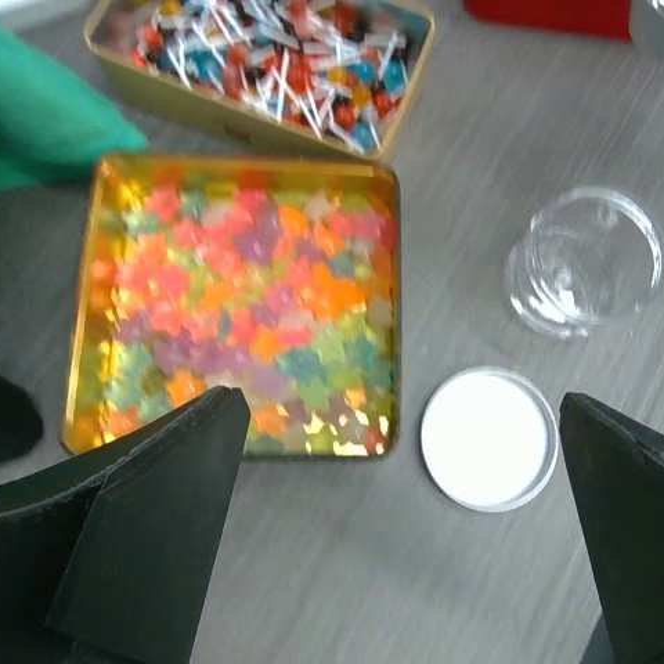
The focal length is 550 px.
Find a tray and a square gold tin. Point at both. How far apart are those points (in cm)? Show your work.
Tray: pixel (240, 273), depth ~ 33.5 cm
Square gold tin: pixel (363, 425), depth ~ 32.2 cm
Offset across the image ~ 12.0 cm
Depth offset = 33.5 - 32.2 = 1.3 cm
Straight-line distance = sqrt(offset across the image**2 + depth offset**2) = sqrt(12.0**2 + 1.3**2) = 12.1 cm
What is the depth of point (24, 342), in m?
0.322
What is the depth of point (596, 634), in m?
0.328
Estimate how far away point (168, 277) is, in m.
0.329
